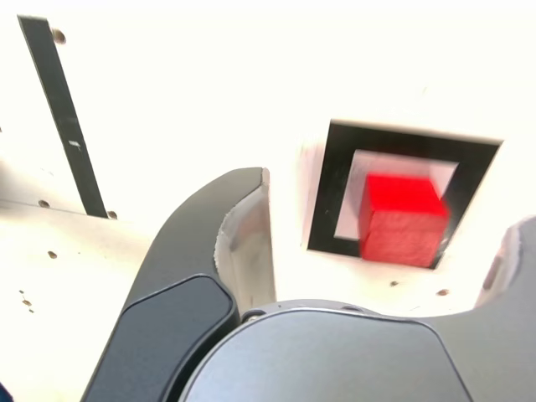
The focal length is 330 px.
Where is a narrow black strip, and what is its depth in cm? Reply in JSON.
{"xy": [63, 113], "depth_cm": 22.5}
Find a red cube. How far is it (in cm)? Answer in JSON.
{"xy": [402, 219], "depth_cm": 17.9}
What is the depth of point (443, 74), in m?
0.17
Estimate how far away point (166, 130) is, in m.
0.22
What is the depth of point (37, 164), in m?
0.26
